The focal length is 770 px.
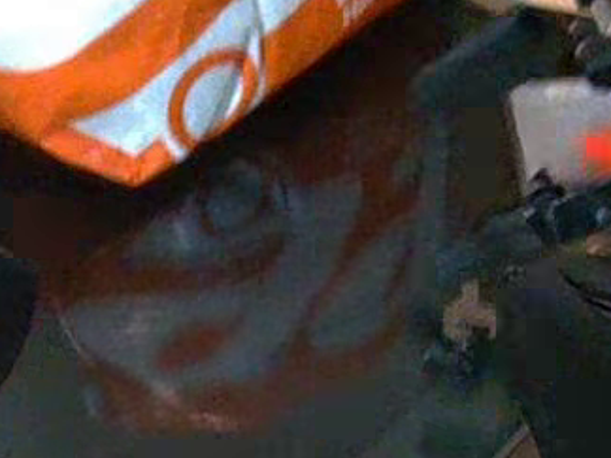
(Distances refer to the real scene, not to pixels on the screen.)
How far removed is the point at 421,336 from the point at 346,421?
48 millimetres

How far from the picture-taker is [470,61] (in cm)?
26.4

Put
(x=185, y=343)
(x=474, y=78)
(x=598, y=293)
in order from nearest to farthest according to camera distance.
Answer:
(x=598, y=293), (x=474, y=78), (x=185, y=343)

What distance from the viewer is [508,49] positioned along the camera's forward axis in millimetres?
258

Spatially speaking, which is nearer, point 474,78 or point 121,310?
point 474,78

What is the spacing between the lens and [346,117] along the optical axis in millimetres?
420

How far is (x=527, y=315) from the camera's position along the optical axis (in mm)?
97

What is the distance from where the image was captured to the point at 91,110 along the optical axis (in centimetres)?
37.7

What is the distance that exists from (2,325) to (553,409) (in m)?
0.065

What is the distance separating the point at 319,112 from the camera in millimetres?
426

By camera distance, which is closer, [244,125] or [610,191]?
[610,191]

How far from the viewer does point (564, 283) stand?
0.297ft

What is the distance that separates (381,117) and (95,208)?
16.1cm

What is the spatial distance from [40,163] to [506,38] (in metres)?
0.281

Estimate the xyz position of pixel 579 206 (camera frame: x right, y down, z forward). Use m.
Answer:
(0.079, -0.006, 0.234)

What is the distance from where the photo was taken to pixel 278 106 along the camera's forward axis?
43.6 cm

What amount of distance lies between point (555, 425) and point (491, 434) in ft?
0.686

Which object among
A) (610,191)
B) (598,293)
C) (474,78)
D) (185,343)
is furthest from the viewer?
(185,343)

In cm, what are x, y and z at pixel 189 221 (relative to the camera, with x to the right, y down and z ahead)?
(-6.0, -0.3, 38.5)

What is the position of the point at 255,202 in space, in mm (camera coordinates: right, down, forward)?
(-26, -13, 386)

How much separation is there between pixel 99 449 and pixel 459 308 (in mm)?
158

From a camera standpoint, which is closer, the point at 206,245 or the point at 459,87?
the point at 459,87

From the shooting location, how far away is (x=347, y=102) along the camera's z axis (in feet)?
1.405
